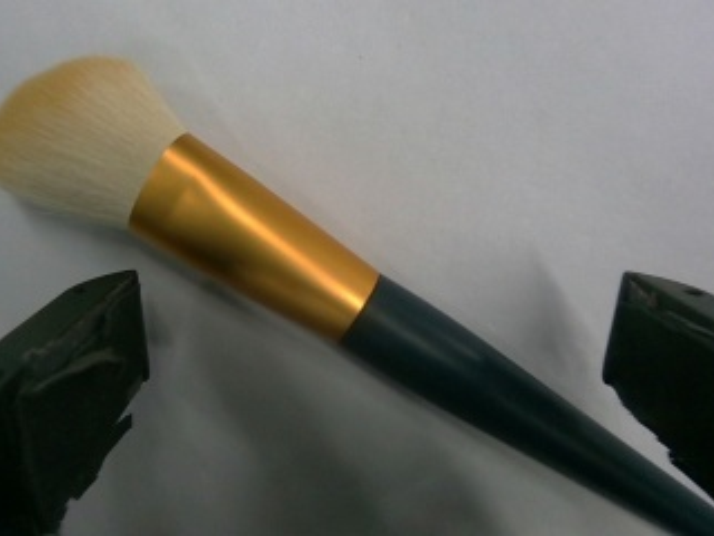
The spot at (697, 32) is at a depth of 116 millimetres.
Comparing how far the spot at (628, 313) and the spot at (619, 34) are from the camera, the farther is the spot at (619, 34).
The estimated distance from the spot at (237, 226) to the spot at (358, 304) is 27 millimetres.
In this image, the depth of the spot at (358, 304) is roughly 90 millimetres.
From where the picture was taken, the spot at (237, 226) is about 88 millimetres away.
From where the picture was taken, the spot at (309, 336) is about 107 millimetres away.
